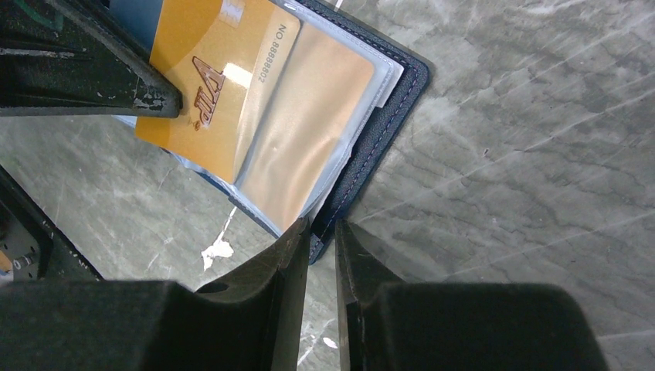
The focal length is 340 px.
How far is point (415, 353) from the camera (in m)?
0.029
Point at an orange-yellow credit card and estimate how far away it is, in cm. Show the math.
Pixel: (224, 40)
Opposite edges: (152, 49), (268, 99)
Span in pixels = √((268 − 152)² + (99 − 49)²) = 126 px
Real span ≈ 5.6 cm
Depth = focal length × real span / span in pixels = 340 × 5.6 / 126 = 15.1 cm
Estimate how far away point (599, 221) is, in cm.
10.8
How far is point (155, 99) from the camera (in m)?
0.146
